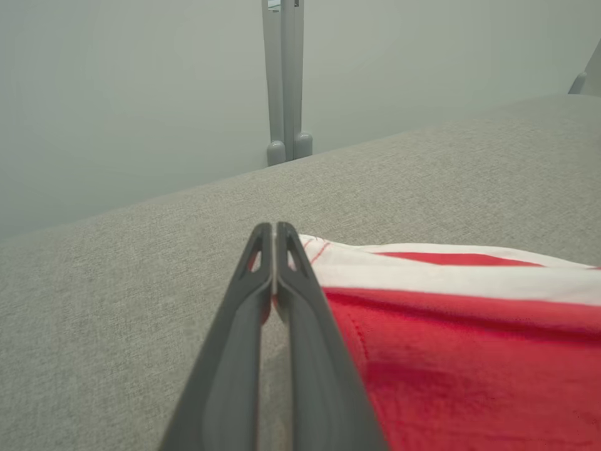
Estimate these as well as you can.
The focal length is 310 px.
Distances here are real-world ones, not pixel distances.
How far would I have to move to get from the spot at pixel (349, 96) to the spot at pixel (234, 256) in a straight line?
~529mm.
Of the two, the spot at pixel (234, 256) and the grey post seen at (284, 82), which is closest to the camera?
The spot at pixel (234, 256).
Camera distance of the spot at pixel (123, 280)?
~199mm.
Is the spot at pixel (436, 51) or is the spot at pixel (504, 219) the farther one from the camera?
The spot at pixel (436, 51).
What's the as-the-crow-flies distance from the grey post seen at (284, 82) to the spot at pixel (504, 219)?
~438mm.
